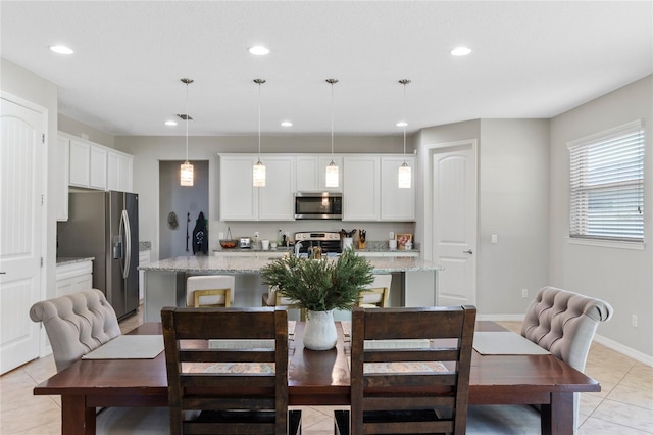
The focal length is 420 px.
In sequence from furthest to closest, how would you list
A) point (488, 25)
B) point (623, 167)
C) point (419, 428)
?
point (623, 167), point (488, 25), point (419, 428)

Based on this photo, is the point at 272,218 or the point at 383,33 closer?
the point at 383,33

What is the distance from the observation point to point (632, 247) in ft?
12.5

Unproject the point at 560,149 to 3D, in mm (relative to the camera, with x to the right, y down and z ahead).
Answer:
(2804, -812, 4988)

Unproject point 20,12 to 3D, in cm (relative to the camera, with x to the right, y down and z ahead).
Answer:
(-187, -125, 255)

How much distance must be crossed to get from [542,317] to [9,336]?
387 centimetres

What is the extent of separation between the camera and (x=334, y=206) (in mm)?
6066

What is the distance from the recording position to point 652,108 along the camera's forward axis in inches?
141

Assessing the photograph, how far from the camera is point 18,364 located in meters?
3.46

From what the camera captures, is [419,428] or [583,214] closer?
[419,428]

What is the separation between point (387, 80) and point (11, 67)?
3132mm

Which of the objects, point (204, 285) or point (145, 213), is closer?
point (204, 285)

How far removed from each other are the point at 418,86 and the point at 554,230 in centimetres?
265

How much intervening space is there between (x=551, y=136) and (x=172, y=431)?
5346mm

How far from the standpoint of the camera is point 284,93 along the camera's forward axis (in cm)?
420

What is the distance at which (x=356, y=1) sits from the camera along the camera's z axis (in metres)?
2.42

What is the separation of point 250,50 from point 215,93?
1216 mm

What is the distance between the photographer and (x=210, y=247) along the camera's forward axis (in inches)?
250

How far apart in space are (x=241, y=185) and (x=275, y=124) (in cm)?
109

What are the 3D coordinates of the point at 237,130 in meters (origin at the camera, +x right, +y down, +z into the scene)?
(-1.28, -1.25, 5.98)

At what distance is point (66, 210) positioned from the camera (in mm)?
4590

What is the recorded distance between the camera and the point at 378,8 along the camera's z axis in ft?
8.18

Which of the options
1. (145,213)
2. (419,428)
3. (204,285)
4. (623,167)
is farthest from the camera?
(145,213)
